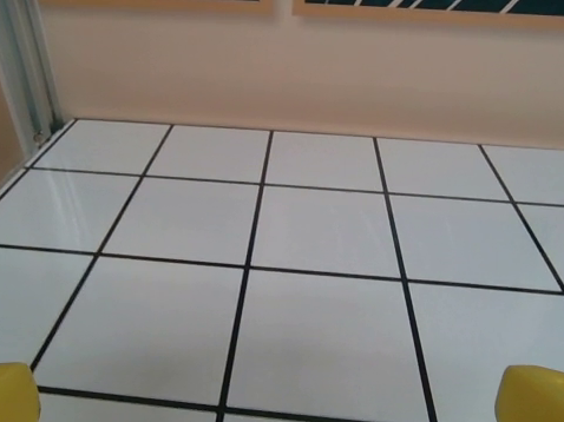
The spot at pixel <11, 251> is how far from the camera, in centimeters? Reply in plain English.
The estimated depth of the spot at pixel <11, 251> from the camera is 30.1 centimeters.

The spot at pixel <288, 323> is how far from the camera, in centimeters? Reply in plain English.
The estimated depth of the spot at pixel <288, 323> from the camera is 26.4 centimeters.

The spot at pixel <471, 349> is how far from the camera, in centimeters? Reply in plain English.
The estimated depth of the spot at pixel <471, 349> from the camera is 25.5 centimeters.

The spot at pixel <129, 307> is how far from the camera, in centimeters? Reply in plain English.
The estimated depth of the spot at pixel <129, 307> from the camera is 26.8 centimeters.

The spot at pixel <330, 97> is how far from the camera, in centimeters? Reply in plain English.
The estimated depth of the spot at pixel <330, 97> from the camera is 47.7 centimeters.

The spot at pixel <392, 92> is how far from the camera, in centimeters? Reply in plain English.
The estimated depth of the spot at pixel <392, 92> from the camera is 46.9 centimeters.

